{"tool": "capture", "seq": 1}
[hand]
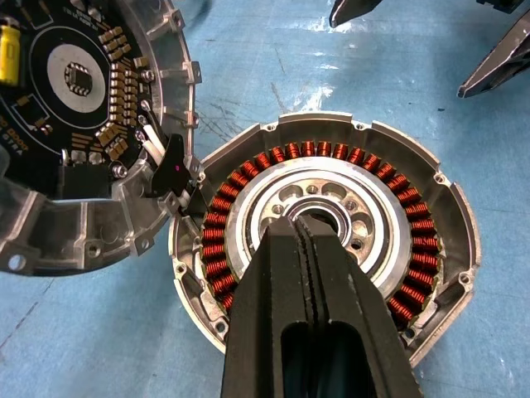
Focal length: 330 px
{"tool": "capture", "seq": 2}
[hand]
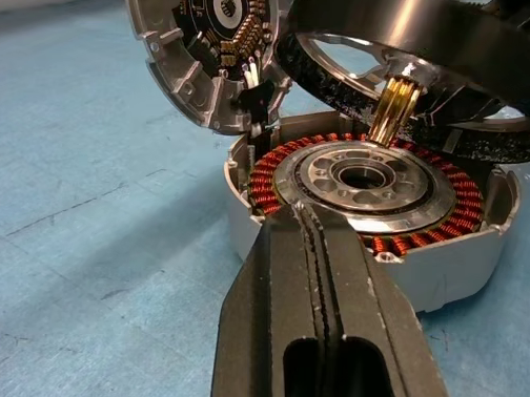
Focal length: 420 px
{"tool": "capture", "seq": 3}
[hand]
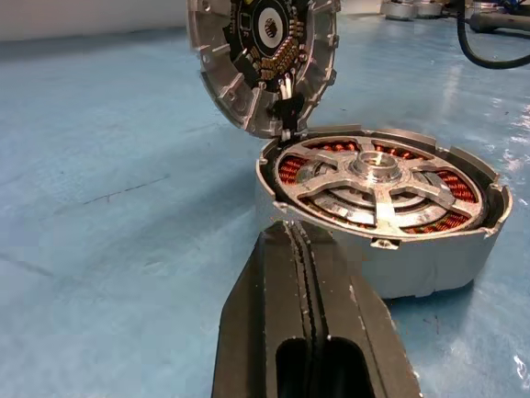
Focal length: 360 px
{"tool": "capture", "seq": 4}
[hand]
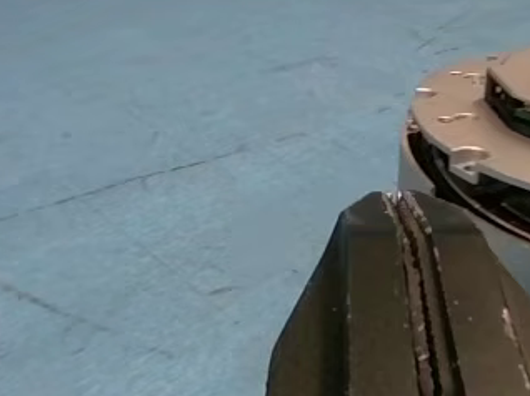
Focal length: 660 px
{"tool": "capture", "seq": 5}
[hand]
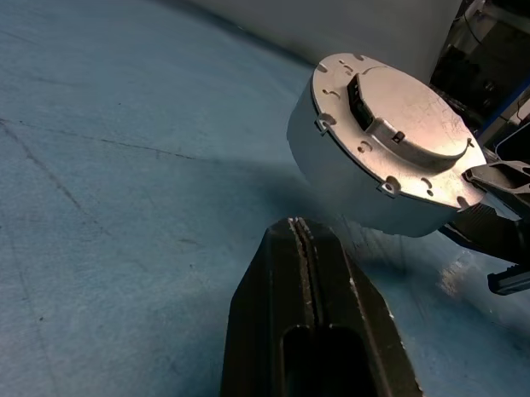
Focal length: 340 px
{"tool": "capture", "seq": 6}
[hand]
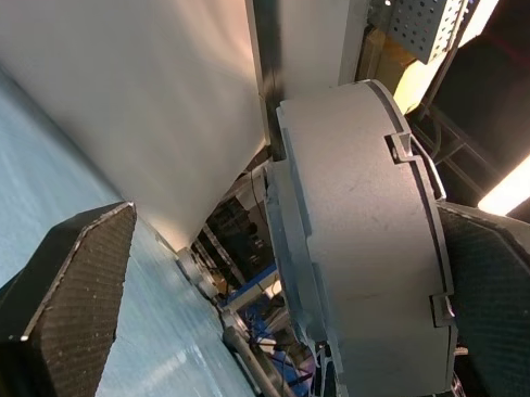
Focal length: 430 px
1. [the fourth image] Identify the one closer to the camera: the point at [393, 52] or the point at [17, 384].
point at [17, 384]
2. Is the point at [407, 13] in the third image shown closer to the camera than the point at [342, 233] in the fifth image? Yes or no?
no
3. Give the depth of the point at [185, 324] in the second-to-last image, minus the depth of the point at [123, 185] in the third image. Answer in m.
-0.091
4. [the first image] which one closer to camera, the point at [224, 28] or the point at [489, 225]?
point at [489, 225]
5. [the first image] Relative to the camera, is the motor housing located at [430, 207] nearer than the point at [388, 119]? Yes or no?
yes
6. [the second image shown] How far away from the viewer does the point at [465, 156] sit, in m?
0.151
